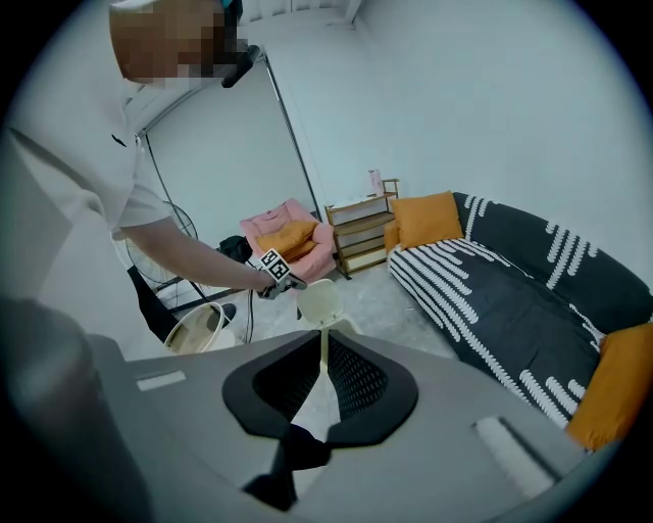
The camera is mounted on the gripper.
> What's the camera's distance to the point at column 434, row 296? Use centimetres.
69.4cm.
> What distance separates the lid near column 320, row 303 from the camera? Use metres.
0.678m.
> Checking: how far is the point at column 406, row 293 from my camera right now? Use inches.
45.4in.
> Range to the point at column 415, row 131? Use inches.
41.2in.
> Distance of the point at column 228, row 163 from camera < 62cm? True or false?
False.
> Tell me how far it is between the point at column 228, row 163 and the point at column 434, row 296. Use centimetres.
216.8cm.
